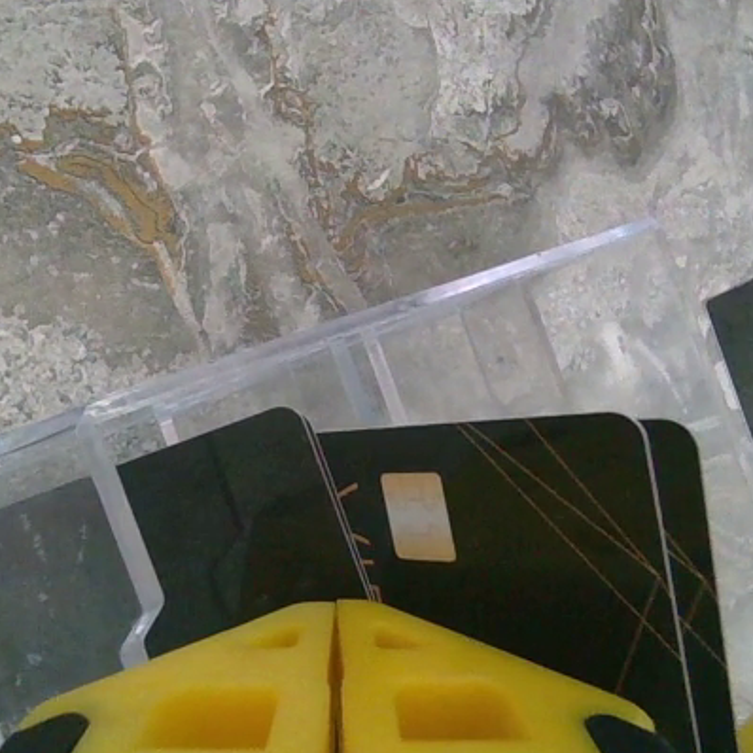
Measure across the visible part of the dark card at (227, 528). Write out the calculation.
Real span: about 2.5 cm
Edges: (148, 551), (336, 498)
Span in pixels = sqrt((336 - 148)^2 + (551 - 498)^2) = 195 px
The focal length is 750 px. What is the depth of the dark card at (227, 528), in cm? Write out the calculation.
Distance = focal length * real span / span in pixels = 750 * 2.5 / 195 = 9.6 cm
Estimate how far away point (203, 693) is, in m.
0.069
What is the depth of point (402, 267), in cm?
18.0
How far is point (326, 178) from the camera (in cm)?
17.2
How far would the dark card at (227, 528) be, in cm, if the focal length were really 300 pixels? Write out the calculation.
Distance = focal length * real span / span in pixels = 300 * 2.5 / 195 = 3.8 cm
